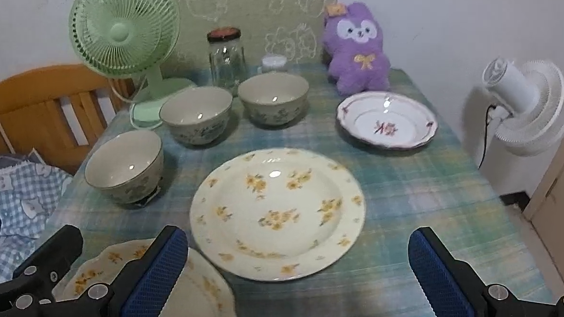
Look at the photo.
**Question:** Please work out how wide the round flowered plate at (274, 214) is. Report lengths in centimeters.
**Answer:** 20.3 centimeters

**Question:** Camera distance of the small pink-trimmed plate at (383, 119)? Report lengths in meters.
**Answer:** 0.527 meters

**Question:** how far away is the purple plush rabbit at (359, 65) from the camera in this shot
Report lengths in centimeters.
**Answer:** 58.5 centimeters

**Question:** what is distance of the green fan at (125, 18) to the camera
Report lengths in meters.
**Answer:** 0.393 meters

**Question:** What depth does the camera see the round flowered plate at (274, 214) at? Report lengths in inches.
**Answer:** 14.3 inches

